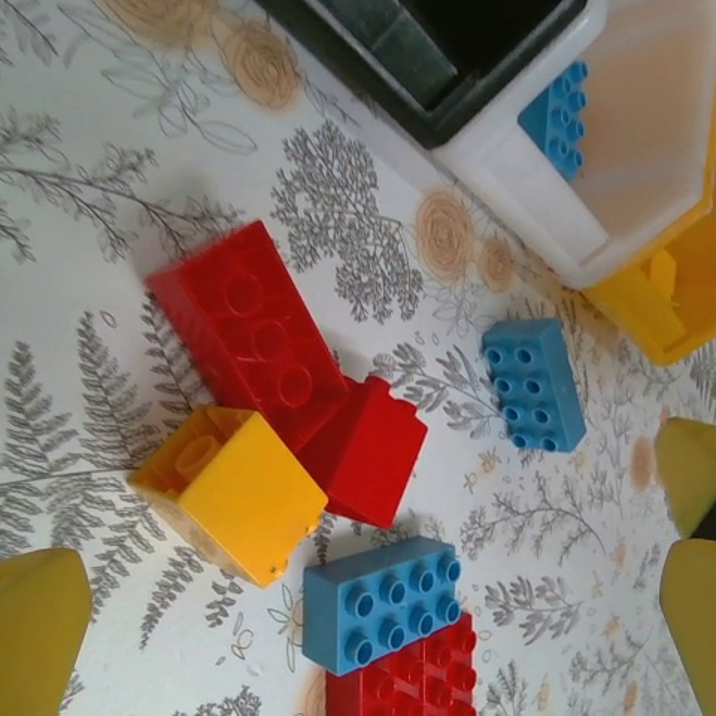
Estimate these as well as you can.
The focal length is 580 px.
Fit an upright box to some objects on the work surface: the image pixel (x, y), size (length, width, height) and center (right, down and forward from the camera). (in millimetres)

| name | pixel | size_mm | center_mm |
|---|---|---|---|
| yellow toy block | [224, 479] | [40, 33, 32] | [-38, 39, 167] |

